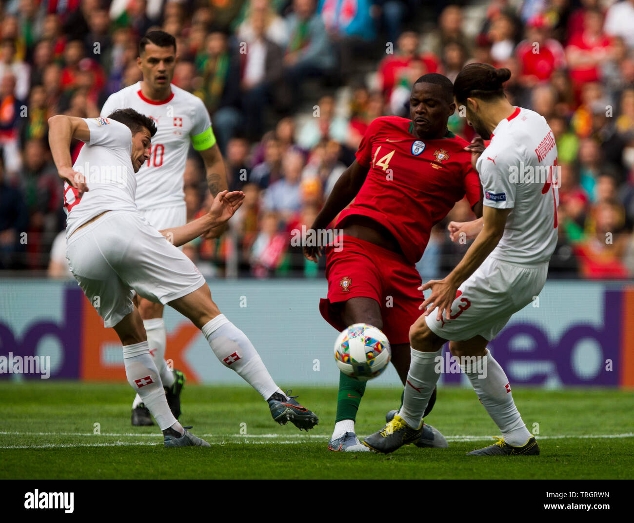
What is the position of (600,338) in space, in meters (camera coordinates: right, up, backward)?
(3.56, -0.97, -11.32)

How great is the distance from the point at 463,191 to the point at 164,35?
317 centimetres

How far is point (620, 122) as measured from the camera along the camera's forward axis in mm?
12625

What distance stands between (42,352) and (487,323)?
8.37 m

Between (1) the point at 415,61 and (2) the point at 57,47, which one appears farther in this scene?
(2) the point at 57,47

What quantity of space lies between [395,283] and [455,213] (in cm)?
608

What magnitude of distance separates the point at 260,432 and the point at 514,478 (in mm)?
2880

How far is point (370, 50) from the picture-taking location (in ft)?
52.0

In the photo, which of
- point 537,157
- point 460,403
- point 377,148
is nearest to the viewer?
point 537,157

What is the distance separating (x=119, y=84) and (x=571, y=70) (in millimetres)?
7649

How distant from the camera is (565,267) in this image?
1145 centimetres

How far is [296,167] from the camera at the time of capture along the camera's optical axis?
13570 millimetres

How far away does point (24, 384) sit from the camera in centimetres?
1218

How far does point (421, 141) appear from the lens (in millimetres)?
6340

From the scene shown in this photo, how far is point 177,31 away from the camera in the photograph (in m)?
16.1

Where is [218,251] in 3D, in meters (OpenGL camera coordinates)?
(-1.36, 0.13, -12.44)

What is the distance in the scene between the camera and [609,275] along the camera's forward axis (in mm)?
11359

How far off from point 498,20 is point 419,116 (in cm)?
866

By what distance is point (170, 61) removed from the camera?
25.9ft

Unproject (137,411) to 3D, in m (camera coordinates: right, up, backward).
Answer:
(-1.51, -1.26, -7.59)

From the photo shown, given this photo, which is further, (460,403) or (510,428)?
(460,403)

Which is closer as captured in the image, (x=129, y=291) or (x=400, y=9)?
(x=129, y=291)

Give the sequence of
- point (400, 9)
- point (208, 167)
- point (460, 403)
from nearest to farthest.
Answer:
point (208, 167) → point (460, 403) → point (400, 9)
